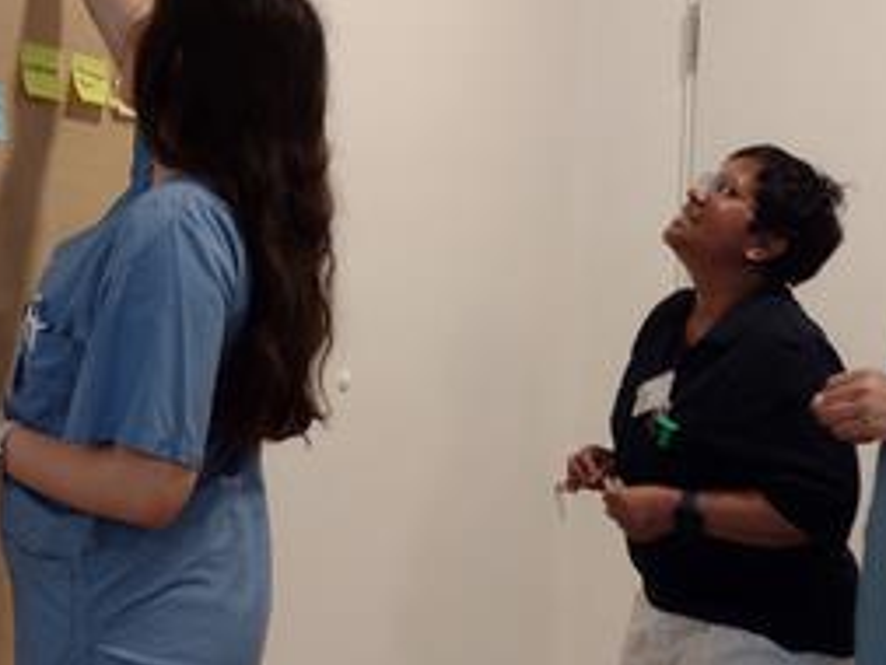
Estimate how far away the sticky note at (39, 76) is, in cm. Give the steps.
Opposite edges: (42, 43), (43, 102)
Physical size ≈ 7.3 cm
Size in pixels = √((43 - 42)² + (102 - 43)²) = 59 px
Focal length ≈ 1300 px
Depth = focal length · physical size / size in pixels = 1300 · 7.3 / 59 = 160.8 cm
